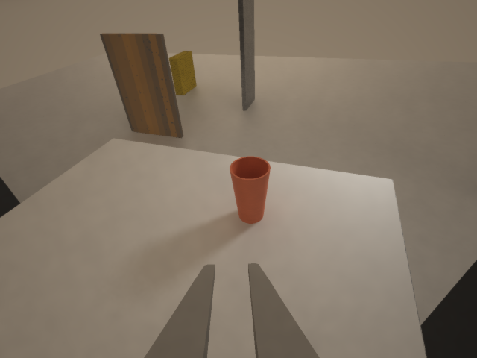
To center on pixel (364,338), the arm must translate right.
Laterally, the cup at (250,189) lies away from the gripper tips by 3 centimetres right.
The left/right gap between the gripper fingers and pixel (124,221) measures 21 centimetres left.
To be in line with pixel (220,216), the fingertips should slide 2 centimetres left.
